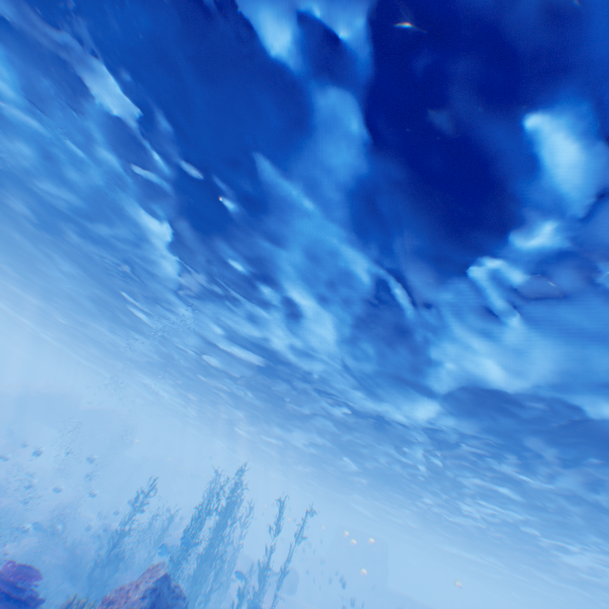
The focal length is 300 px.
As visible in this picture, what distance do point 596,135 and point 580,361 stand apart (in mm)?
5893

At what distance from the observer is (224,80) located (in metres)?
6.12

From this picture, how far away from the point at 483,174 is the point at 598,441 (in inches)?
413

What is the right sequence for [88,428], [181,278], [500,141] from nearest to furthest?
[500,141]
[181,278]
[88,428]

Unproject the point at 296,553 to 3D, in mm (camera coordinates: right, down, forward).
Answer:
(-1184, 36416, 44562)

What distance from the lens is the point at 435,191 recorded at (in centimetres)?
614

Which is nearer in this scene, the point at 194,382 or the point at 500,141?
the point at 500,141

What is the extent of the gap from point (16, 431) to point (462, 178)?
44806mm

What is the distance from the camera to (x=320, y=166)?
6707 millimetres

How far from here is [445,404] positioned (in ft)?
40.0

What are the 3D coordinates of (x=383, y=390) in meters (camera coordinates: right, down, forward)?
(3.45, 3.78, 13.38)

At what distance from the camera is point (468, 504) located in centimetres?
2097

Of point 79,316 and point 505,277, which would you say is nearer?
point 505,277

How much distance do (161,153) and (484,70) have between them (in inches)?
296

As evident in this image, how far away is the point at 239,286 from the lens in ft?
38.2

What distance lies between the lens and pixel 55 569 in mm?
15641

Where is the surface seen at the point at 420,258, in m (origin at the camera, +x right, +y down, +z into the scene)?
(2.84, -1.13, 7.47)

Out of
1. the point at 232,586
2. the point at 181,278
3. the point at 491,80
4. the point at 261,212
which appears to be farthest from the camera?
the point at 232,586

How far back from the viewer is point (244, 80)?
5977mm

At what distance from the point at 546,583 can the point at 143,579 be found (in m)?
42.2

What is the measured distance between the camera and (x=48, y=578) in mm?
15461

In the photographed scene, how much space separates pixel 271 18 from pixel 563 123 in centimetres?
494

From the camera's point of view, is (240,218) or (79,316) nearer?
(240,218)
